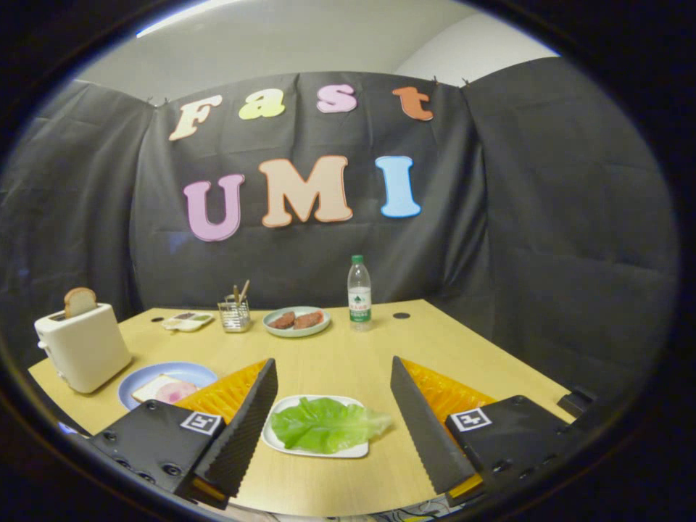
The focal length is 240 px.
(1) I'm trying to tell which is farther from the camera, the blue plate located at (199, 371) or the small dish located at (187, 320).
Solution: small dish
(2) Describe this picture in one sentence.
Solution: A two-fingered gripper reaches over a light wooden table set with food, dishes and a few kitchen items, in front of a dark cloth backdrop with colorful letters.
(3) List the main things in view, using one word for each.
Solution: Toaster, bread, plates, meat, lettuce, bottle, utensils, table, letters, gripper
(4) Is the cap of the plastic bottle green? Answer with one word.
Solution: Yes
